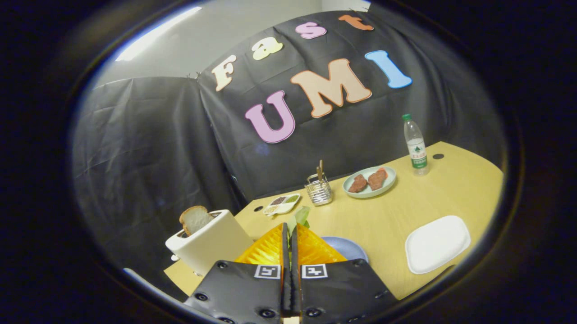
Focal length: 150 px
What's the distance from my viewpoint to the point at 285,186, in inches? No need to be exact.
38 inches from the camera.
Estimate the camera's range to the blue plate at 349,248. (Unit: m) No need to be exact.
It's about 0.23 metres away.
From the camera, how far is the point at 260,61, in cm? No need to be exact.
About 75 centimetres.
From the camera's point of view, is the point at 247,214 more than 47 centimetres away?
yes
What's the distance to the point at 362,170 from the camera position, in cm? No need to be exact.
Somewhere near 61 centimetres.
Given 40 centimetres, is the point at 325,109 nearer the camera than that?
no
